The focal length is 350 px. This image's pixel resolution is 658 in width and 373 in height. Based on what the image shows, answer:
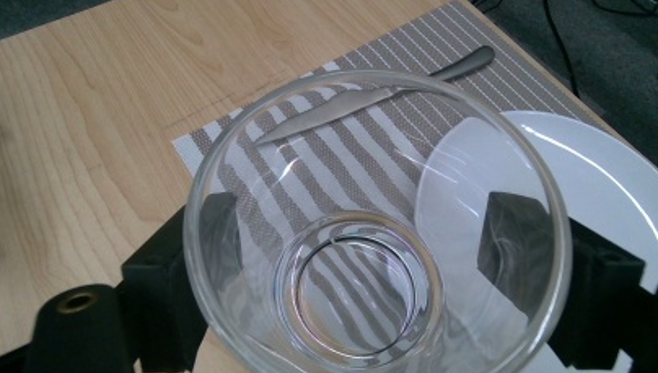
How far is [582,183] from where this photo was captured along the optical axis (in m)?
0.266

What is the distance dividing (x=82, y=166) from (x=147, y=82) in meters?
0.084

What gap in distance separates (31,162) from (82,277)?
0.330 feet

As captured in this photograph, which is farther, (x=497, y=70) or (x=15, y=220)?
(x=497, y=70)

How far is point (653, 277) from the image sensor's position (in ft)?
0.785

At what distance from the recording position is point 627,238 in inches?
9.86

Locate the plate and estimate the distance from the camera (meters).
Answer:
(605,186), 0.265 meters

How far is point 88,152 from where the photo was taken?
26.0 cm

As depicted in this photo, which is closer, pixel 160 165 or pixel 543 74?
pixel 160 165

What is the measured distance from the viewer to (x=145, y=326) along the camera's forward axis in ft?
0.224

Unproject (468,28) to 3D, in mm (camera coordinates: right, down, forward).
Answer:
(132, -150, 333)

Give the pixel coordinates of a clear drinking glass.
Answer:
(377, 227)

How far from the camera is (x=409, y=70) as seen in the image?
1.012 ft

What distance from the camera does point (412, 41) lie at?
1.059 feet

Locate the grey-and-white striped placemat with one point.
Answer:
[344,153]

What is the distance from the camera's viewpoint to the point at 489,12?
129.2 centimetres

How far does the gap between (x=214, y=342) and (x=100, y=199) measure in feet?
0.423

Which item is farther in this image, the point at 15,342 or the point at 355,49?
the point at 355,49

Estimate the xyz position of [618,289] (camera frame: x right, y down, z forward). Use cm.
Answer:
(5.4, 1.9, 6.6)

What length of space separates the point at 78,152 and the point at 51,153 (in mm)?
19
